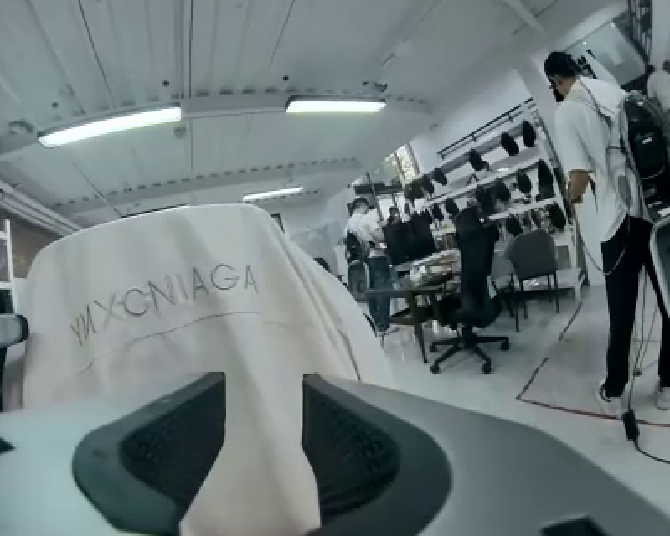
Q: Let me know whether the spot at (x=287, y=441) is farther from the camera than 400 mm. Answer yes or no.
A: No.
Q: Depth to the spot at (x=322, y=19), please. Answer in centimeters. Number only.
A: 153
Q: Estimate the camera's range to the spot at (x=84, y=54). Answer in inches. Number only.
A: 33
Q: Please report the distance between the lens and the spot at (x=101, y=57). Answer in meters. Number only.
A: 0.94
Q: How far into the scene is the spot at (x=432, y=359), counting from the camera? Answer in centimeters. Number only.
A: 220
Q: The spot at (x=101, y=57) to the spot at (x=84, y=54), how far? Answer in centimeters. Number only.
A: 13
